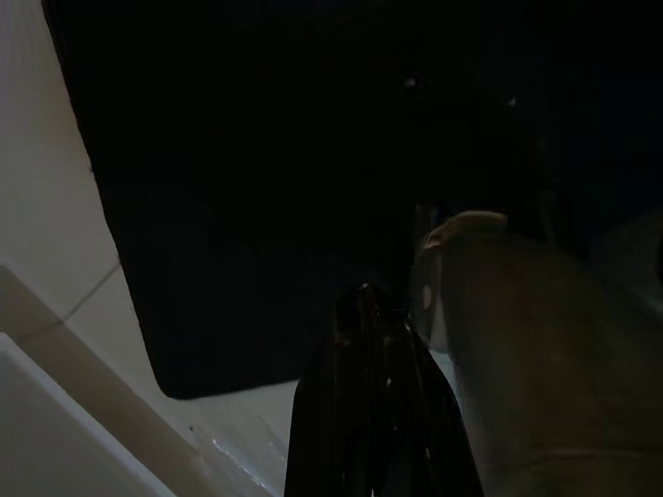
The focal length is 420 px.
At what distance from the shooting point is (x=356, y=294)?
0.093 meters

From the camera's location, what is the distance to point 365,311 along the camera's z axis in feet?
0.286

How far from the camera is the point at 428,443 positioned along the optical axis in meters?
0.068

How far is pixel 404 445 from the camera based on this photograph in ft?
0.222

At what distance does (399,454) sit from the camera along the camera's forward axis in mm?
67

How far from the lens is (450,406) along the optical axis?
7.5 cm

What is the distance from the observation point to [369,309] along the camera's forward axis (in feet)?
0.288

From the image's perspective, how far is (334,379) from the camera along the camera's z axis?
7.5 cm
